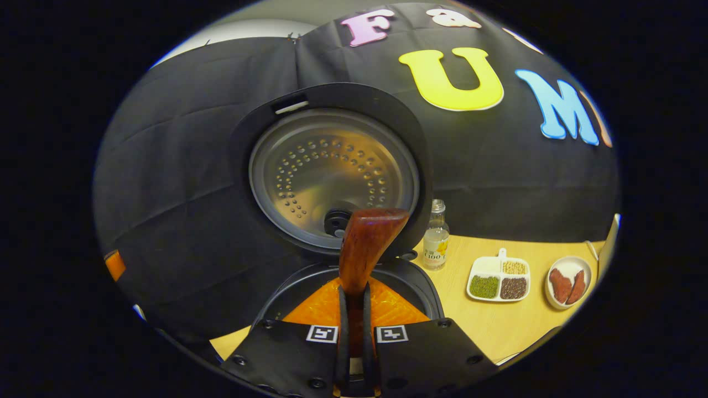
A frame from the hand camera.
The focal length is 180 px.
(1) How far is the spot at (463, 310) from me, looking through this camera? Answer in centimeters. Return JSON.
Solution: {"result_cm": 24.2}
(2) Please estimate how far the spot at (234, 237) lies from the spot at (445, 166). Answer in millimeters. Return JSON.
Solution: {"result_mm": 899}
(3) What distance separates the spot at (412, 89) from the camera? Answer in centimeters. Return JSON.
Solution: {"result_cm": 49.4}
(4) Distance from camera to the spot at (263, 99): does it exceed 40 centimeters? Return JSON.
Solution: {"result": true}
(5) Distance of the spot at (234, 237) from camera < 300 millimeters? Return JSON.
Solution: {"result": false}
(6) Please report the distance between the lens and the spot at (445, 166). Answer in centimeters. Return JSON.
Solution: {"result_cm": 55.0}
